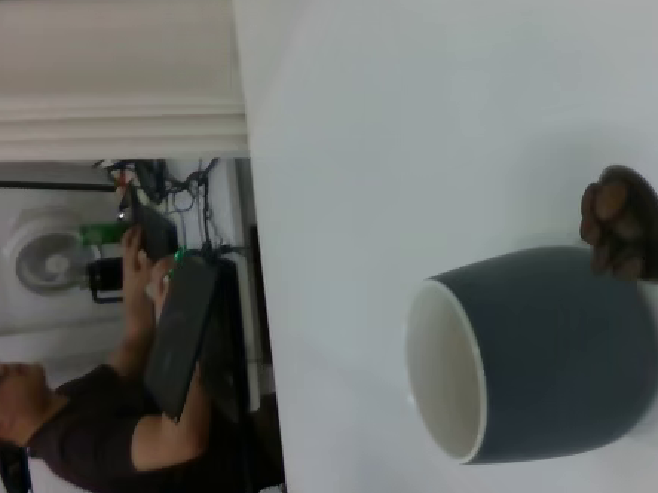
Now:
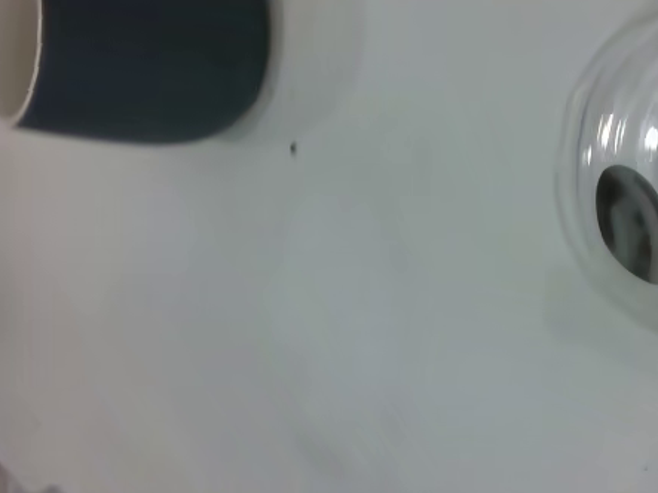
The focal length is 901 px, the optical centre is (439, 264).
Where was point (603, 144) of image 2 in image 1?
out of view
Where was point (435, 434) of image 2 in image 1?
out of view
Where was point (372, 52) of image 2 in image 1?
out of view
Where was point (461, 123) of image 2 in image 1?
out of view
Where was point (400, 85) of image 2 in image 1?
out of view
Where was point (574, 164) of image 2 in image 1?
out of view
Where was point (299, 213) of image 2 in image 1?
out of view
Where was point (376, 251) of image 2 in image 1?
out of view
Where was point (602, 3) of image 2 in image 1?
out of view
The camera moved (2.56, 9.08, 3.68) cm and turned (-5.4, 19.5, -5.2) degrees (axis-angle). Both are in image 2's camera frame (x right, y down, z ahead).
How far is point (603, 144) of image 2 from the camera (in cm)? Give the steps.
Match in image 1: out of view, so can't triangulate
Depth ≈ 25.0 cm
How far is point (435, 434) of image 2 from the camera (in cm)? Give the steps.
Match in image 1: out of view, so can't triangulate
Depth ≈ 31.3 cm
